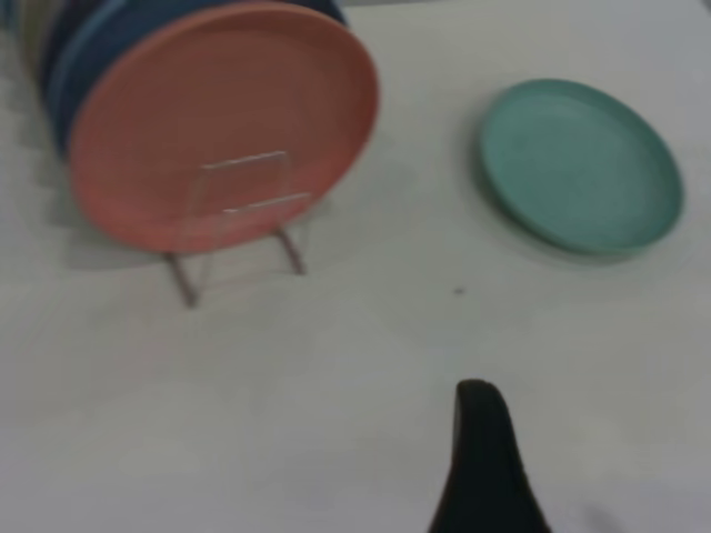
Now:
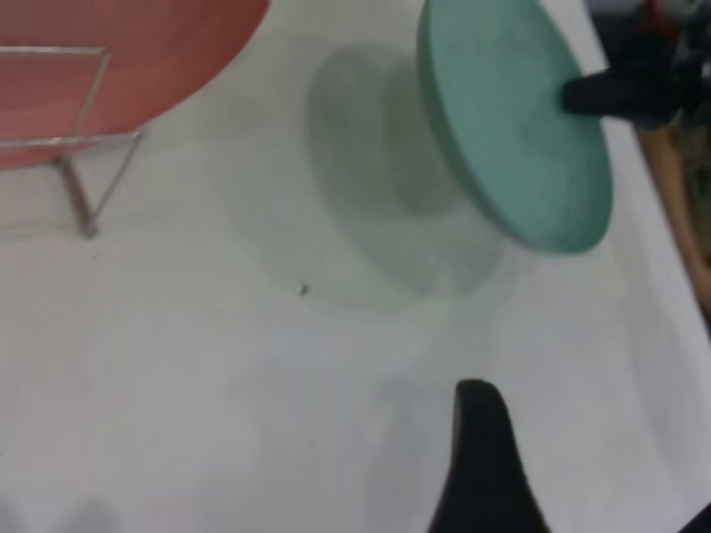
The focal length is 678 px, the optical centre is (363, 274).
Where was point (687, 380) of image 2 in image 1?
out of view
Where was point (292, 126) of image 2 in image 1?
[433, 177]
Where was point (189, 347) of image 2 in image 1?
[375, 338]
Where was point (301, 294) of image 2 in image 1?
[456, 295]
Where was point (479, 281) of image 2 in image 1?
[623, 267]
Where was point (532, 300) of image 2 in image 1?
[686, 276]
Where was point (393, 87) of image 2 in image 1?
[516, 130]
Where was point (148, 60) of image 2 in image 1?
[315, 154]
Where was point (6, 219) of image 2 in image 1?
[250, 271]
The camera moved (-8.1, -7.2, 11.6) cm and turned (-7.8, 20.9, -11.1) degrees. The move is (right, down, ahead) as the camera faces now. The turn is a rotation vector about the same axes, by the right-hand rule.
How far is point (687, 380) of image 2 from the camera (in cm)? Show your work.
Match in image 1: out of view, so can't triangulate
Depth by eye ≈ 66.3 cm
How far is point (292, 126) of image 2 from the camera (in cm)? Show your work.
Match in image 1: (433, 177)
Lens distortion: small
Corrected for the turn = (433, 177) rotated by (7.8, -20.9, 11.1) degrees = (209, 68)
Disparity in x = 209 - 292 = -83 px
Pixels from centre = 209 - 363 = -154 px
Depth = (focal length * move right - pixels from centre * move ahead) / disparity = (678 * (-8.1) - (-154) * 11.6) / (-83) = (-5491.8 - (-1786.4)) / (-83) = -3705.4 / (-83) = 44.6 cm
